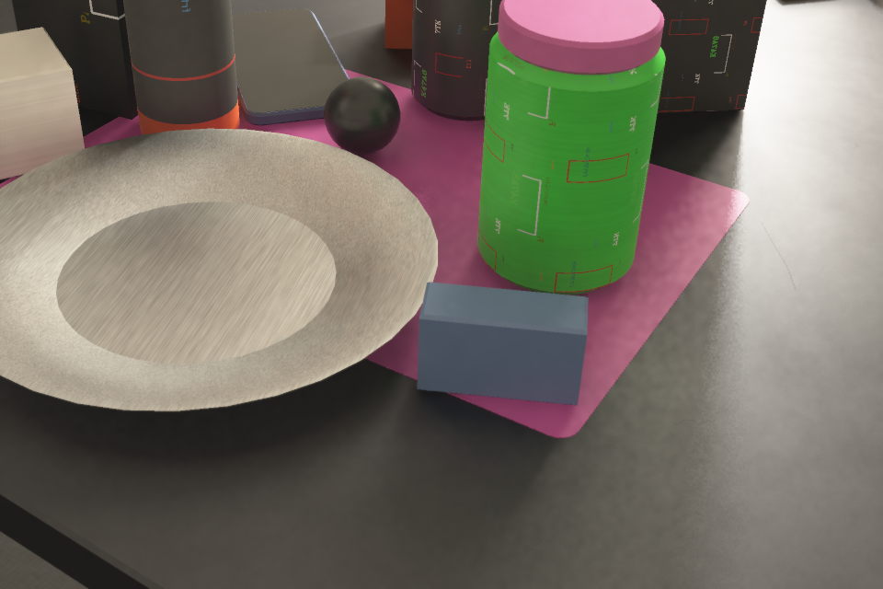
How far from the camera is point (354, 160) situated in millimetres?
633

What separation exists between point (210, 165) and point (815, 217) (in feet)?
1.067

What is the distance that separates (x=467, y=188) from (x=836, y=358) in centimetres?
21.6

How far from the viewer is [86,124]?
0.696m

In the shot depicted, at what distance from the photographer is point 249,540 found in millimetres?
448

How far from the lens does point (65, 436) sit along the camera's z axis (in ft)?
1.603

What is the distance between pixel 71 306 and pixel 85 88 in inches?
7.87

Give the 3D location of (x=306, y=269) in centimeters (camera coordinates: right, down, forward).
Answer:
(-6.5, -1.2, 58.0)

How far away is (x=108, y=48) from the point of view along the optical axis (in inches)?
26.67

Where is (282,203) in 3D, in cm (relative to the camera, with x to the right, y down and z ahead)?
(-8.3, -4.7, 62.3)

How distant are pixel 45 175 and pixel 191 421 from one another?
0.622 ft

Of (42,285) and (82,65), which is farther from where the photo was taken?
(82,65)

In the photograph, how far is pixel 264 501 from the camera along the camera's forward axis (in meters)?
0.464

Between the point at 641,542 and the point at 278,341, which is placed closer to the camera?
the point at 641,542

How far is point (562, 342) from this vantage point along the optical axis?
0.493 metres

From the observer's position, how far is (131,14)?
639 mm

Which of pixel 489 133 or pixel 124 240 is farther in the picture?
pixel 124 240

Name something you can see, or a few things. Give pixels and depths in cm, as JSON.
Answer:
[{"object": "plate", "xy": [203, 268], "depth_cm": 57.8}, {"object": "ball", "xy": [361, 115], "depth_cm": 64.9}]
